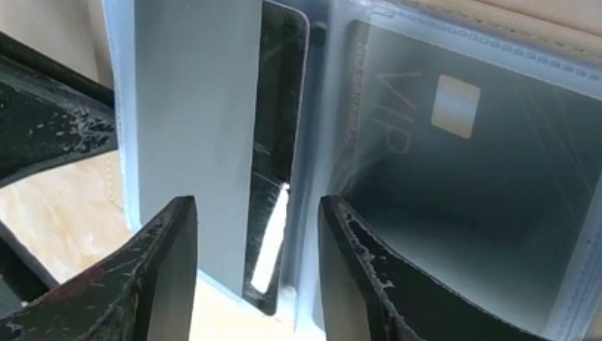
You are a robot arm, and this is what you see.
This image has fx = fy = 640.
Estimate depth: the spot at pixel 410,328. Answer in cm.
7.8

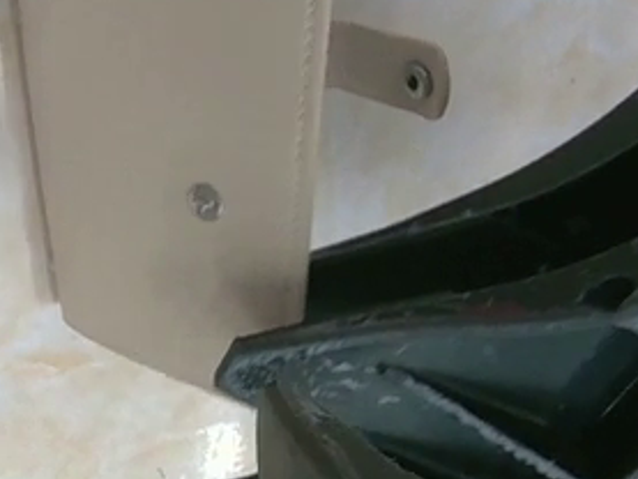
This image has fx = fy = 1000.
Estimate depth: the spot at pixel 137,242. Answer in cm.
24.3

